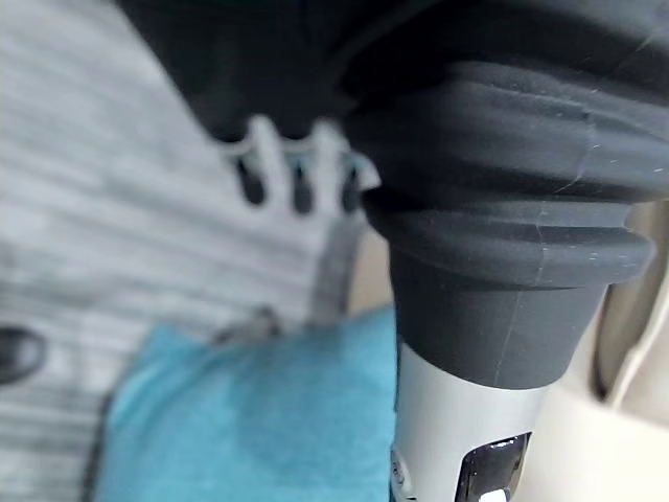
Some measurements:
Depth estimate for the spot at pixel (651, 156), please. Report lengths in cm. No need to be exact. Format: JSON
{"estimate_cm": 6}
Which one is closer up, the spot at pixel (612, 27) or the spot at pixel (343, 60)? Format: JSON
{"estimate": "spot at pixel (612, 27)"}
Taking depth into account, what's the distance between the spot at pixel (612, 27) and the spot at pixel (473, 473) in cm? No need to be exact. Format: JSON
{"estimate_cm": 10}
